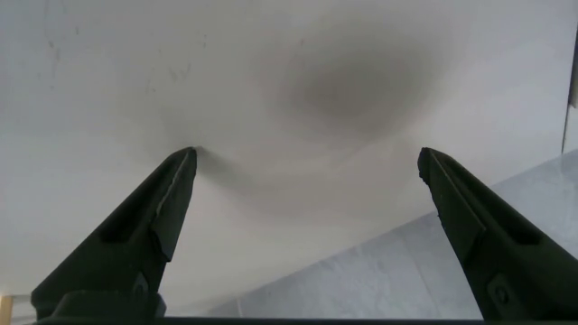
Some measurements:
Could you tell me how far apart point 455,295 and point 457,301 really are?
12 mm
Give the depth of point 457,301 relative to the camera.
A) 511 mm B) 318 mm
A
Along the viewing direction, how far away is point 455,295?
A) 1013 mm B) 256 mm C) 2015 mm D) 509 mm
D
